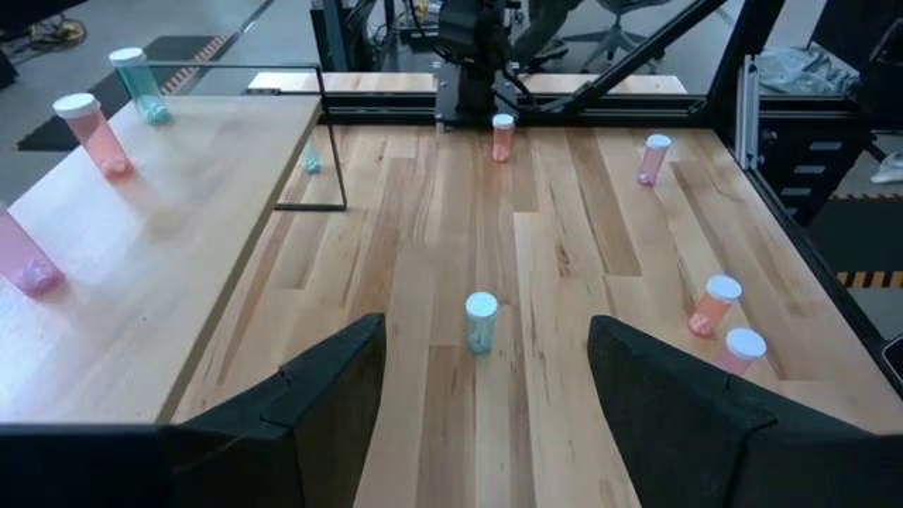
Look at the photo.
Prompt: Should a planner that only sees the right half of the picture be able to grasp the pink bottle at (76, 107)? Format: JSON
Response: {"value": "no"}

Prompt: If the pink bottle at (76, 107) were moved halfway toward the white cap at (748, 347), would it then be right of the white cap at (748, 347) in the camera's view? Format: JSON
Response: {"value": "no"}

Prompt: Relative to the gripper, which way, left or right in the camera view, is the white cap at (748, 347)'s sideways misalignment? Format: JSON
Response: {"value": "right"}

